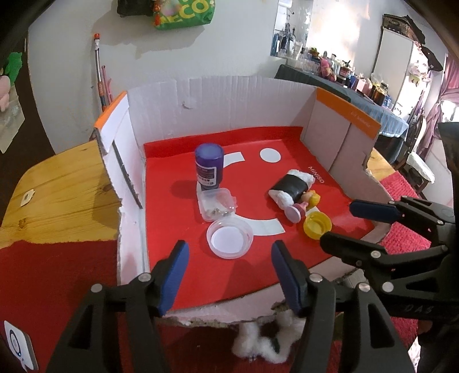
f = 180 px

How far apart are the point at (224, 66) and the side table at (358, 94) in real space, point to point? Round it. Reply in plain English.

Close to 92 cm.

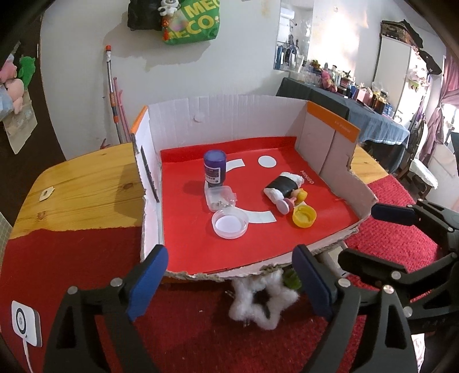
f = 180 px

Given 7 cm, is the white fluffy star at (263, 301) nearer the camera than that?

No.

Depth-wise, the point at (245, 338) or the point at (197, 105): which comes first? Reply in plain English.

That's the point at (245, 338).

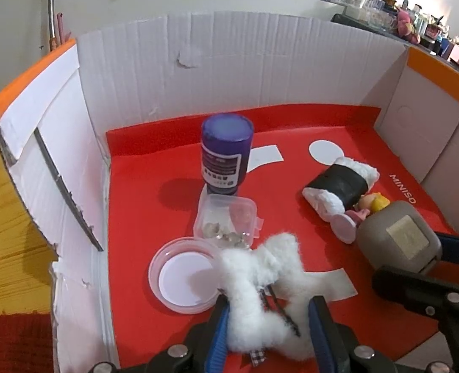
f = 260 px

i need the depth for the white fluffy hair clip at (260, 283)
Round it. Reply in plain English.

Approximately 11 cm.

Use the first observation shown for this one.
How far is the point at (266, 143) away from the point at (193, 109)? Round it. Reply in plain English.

My estimate is 13 cm.

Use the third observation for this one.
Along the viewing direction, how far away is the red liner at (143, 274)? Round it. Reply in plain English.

The camera is 13 cm from the red liner at (143, 274).

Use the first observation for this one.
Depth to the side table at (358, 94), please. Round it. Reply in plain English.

Close to 77 cm.

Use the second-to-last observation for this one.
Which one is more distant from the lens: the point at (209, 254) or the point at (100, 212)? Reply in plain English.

The point at (100, 212) is more distant.

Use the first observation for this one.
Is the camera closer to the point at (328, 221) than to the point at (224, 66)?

Yes.

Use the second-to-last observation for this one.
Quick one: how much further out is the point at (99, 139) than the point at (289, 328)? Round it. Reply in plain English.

88 cm, approximately.

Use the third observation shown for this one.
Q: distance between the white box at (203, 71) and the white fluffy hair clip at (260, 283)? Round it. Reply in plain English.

My estimate is 15 cm.

